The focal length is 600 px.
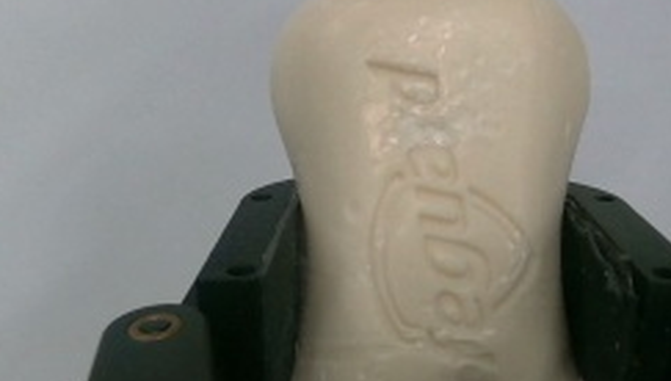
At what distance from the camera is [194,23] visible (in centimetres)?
19.6

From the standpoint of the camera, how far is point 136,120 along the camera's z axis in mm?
187

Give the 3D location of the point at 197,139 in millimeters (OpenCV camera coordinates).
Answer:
(-40, -15, 184)

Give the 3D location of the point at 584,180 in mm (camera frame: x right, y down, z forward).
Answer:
(74, -3, 174)

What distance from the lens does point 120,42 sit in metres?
0.195

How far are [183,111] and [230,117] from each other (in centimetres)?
1.4

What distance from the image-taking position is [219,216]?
17.7 cm

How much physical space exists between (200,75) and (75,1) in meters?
0.047

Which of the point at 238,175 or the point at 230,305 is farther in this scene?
the point at 238,175

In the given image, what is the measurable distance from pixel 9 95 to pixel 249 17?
0.076m

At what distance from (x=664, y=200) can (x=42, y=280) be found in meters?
0.181

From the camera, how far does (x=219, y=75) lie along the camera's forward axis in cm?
19.0

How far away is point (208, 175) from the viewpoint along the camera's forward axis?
0.181 meters

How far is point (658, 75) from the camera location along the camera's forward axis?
0.183m

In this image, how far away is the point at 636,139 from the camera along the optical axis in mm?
177

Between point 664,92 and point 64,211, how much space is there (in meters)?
0.184

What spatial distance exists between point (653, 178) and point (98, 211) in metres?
0.164

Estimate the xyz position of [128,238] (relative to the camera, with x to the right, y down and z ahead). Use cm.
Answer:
(-5.9, 1.4, 17.7)

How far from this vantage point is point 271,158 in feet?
0.595
